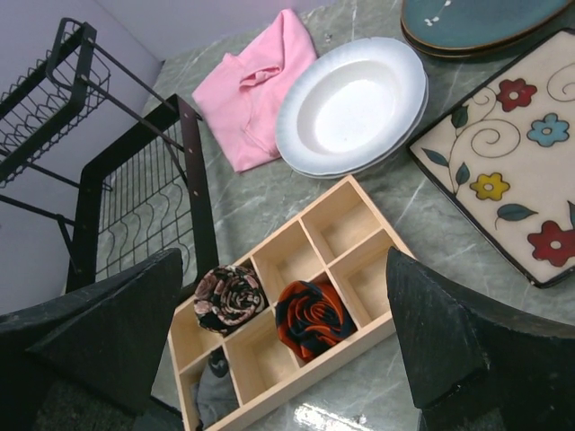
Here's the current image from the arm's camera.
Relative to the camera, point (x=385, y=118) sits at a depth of 17.4 inches.
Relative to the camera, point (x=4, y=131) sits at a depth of 26.9 inches.
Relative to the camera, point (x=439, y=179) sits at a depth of 15.2 inches.
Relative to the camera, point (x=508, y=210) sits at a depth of 13.5 inches.
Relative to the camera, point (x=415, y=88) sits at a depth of 16.0 inches.
